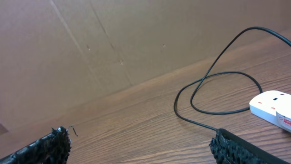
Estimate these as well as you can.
Compared with the fingertips, the socket @ (270, 104) sits off to the side by 9.0 inches right.
Along where the gripper points, the separation between its tips and the socket @ (270, 104) is 6.0 inches.
With respect to the gripper tips, the lateral displacement of the charger @ (218, 112) is 6.6 inches right.
